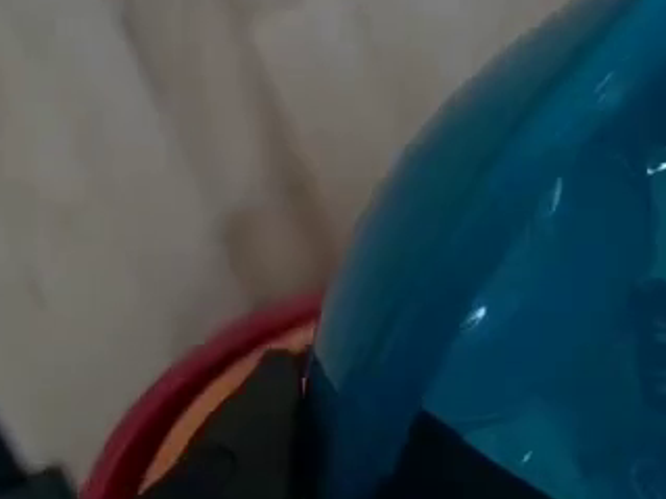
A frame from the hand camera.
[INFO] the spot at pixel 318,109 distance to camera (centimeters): 30.1
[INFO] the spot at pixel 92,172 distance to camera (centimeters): 30.2
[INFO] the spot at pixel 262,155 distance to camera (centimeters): 30.4
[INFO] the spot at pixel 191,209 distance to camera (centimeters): 30.9
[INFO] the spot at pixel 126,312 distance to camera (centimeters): 32.0
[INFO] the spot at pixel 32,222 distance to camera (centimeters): 30.6
